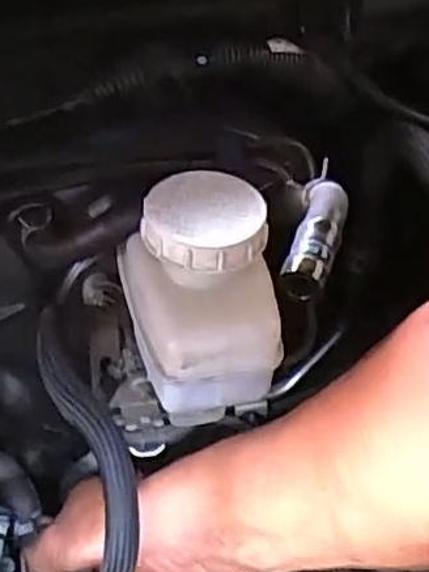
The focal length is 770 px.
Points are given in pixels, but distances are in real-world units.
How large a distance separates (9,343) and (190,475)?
0.142 metres

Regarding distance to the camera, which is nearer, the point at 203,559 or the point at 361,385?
the point at 361,385

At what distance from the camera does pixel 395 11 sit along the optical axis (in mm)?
459

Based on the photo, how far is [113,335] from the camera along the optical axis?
459mm

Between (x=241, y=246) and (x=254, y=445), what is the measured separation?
0.384ft

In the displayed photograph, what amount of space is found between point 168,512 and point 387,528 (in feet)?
0.406

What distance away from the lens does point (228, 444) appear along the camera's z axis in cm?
40.7

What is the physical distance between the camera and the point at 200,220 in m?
0.333

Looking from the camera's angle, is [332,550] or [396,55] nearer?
[332,550]

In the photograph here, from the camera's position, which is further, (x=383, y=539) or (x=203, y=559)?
(x=203, y=559)

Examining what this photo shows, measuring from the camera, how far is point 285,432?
14.79 inches

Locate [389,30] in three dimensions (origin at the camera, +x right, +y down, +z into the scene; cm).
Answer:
(10.6, -15.4, 47.0)

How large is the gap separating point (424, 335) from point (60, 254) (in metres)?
0.183

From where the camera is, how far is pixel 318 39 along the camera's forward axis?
44.9 centimetres

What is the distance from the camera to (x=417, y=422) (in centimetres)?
32.2

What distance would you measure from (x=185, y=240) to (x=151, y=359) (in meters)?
0.060

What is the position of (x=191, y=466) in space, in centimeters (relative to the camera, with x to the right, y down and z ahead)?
(-1.2, 9.7, 41.2)

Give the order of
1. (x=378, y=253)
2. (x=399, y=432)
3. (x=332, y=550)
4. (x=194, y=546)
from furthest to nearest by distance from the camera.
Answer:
1. (x=378, y=253)
2. (x=194, y=546)
3. (x=332, y=550)
4. (x=399, y=432)

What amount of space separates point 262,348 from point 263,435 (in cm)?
7.0

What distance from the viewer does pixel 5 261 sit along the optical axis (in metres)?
0.466

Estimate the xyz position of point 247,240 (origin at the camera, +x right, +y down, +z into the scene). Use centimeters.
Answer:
(1.4, -1.9, 32.8)

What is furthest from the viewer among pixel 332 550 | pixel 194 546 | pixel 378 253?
pixel 378 253

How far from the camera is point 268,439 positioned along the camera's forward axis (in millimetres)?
385
